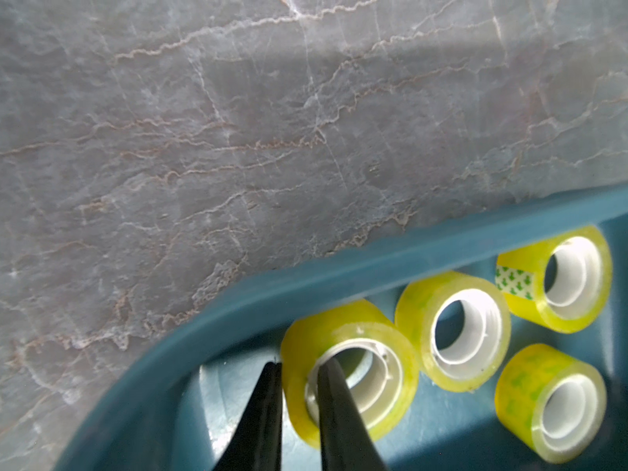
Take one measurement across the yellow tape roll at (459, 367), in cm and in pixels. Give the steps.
Real size ≈ 4.9 cm
Edges: (429, 278), (489, 377)
Apparent size = √((489 - 429)² + (377 - 278)²) = 116 px
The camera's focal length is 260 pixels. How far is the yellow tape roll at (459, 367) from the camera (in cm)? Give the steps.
Depth = focal length × real size / apparent size = 260 × 4.9 / 116 = 11.0 cm
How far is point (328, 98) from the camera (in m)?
0.112
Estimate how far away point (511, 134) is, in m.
0.134
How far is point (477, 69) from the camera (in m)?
0.127
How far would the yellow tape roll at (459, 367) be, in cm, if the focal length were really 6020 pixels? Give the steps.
Depth = focal length × real size / apparent size = 6020 × 4.9 / 116 = 254.3 cm
